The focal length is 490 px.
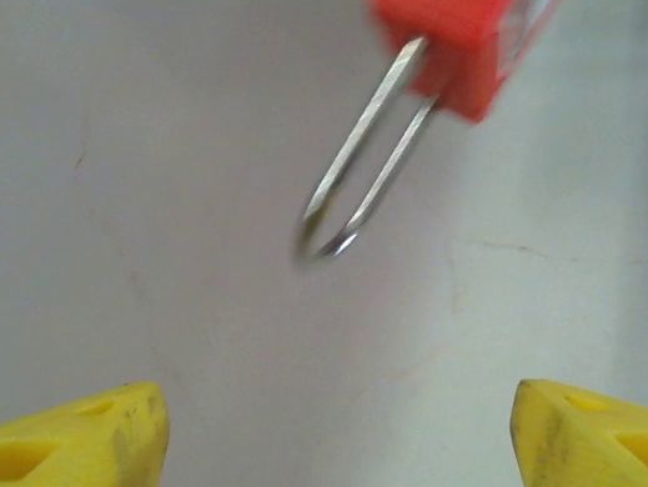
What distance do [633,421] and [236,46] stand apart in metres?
0.302

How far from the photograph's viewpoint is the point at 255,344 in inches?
10.14

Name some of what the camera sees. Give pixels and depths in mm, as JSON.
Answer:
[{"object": "red block-shaped padlock", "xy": [467, 1], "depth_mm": 69}]

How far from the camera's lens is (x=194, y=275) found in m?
0.278

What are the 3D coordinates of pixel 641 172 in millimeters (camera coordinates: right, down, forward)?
(149, -33, 225)

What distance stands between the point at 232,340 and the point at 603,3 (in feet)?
0.869

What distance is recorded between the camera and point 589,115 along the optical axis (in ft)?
0.782

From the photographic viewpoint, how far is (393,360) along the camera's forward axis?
9.28 inches

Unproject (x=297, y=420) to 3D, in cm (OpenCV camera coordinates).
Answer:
(-1.3, 8.6, 24.2)

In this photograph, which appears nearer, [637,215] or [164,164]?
[637,215]

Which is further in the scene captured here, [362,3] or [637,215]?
[362,3]

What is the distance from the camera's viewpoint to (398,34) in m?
0.079

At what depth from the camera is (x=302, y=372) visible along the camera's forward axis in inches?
9.71

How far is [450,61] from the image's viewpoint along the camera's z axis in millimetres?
79

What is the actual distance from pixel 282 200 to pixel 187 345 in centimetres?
9.4

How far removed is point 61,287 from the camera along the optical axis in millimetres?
301

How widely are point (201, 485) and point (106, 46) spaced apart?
293 millimetres

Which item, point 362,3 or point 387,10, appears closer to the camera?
point 387,10
